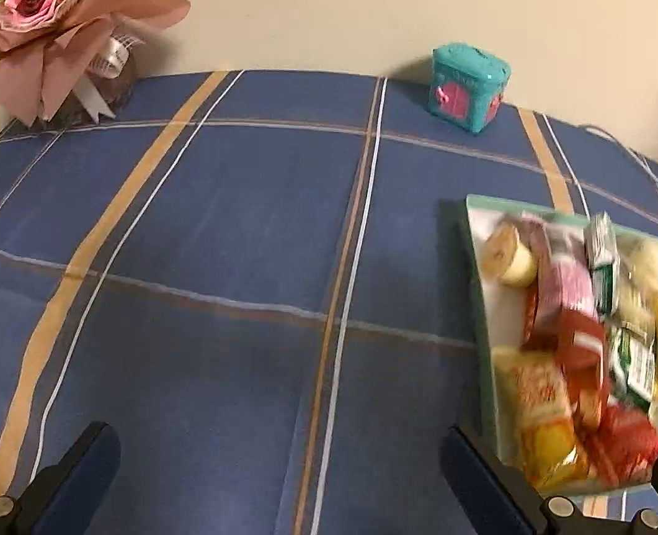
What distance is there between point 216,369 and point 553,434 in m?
0.215

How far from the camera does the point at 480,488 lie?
0.263 ft

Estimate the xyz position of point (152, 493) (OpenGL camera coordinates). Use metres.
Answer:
(-0.105, -0.136, -0.182)

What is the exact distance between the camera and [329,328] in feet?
0.843

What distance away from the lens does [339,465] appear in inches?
7.93

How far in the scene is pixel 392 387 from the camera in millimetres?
232

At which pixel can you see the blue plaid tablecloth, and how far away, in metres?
[217, 263], 0.287 metres

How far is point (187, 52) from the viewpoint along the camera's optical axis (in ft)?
1.584

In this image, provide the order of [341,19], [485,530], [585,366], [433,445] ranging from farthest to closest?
[341,19], [433,445], [585,366], [485,530]

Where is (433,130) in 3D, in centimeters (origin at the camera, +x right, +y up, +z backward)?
(12.2, 15.8, -40.7)

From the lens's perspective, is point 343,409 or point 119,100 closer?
point 343,409

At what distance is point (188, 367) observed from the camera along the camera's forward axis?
0.770ft

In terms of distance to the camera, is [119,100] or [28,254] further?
[119,100]

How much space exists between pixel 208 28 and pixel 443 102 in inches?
13.29

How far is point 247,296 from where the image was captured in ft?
0.886

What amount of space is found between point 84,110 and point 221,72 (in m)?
0.209

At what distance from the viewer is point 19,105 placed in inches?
11.95

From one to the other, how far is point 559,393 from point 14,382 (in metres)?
0.388
